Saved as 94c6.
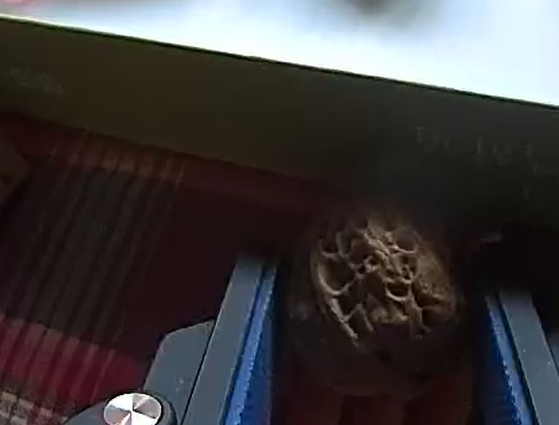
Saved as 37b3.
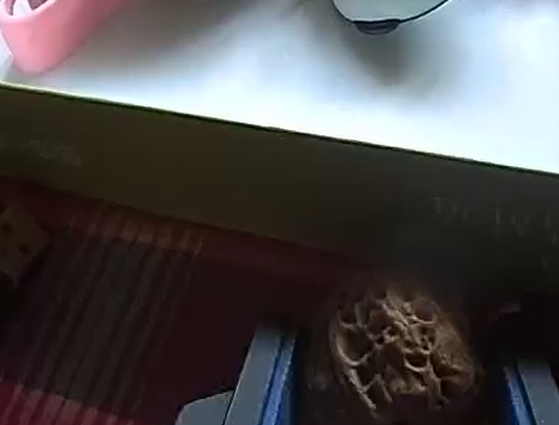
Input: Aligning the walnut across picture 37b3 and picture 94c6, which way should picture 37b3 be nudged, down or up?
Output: Up
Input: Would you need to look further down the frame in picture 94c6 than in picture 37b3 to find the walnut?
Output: No
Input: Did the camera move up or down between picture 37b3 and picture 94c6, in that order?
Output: Down
